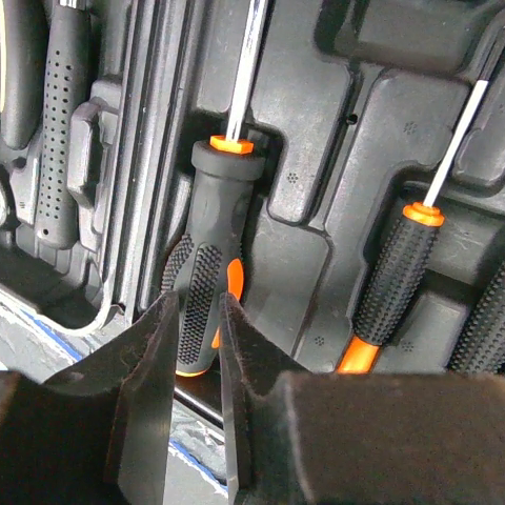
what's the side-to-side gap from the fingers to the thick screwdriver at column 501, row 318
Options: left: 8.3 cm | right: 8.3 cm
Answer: right: 8.3 cm
